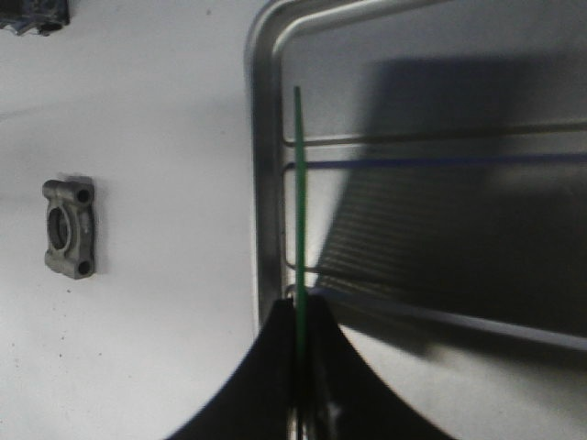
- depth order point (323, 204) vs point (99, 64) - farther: Point (99, 64).
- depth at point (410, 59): 12.8 cm.
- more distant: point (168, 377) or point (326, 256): Point (168, 377).
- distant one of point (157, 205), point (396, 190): Point (157, 205).
